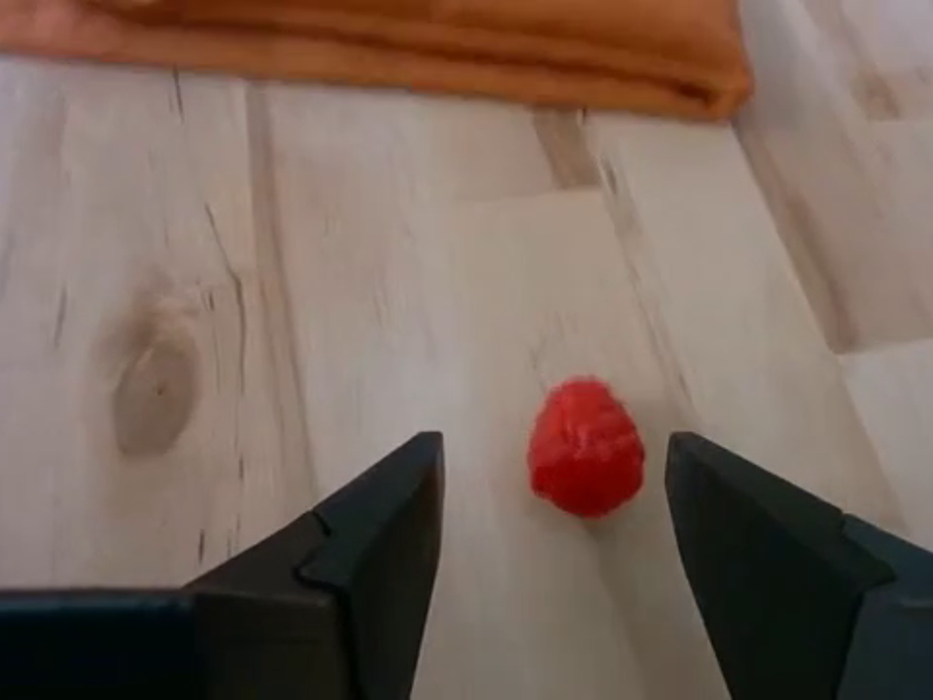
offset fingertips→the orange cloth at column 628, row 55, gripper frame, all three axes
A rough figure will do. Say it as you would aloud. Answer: two centimetres to the right; seven centimetres up; nine centimetres forward
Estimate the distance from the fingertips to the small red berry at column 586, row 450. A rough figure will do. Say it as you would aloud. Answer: one centimetre
